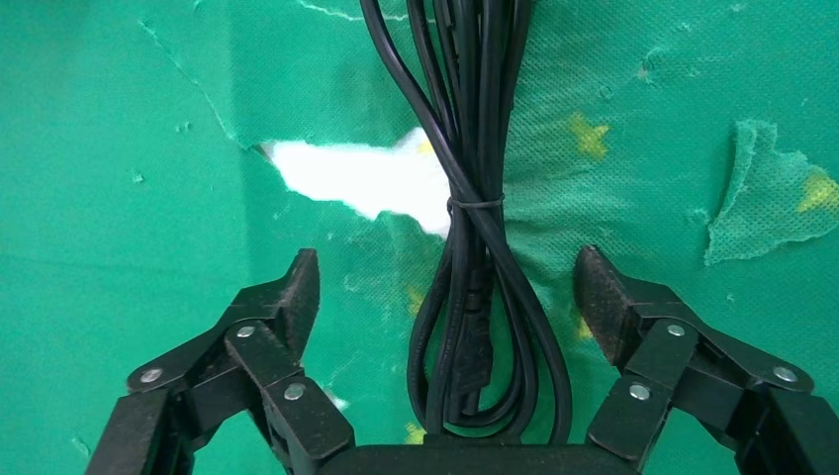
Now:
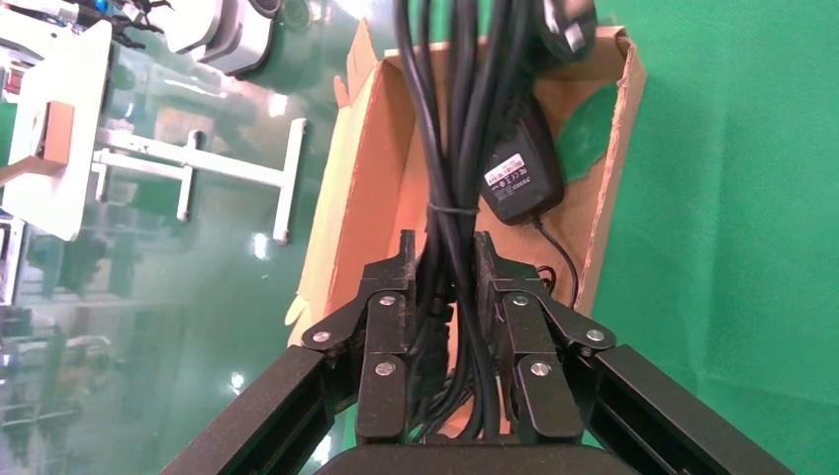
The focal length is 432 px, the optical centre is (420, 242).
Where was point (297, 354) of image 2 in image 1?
on the gripper
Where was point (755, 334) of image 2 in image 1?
out of view
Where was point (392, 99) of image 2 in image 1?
out of view
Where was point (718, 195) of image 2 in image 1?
out of view
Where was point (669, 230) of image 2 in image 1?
out of view
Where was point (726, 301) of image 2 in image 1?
out of view
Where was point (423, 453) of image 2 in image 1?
on the gripper
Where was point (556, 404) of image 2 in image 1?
on the gripper
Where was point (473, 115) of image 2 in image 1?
moved
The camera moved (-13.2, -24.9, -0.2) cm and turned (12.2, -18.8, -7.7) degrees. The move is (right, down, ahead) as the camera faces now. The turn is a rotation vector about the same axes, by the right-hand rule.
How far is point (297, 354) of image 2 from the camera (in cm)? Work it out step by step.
Match in image 1: it moves with the camera, so can't triangulate
Depth by eye ≈ 10.1 cm
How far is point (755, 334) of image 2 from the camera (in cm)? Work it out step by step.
Match in image 1: out of view, so can't triangulate
Depth by eye ≈ 21.2 cm
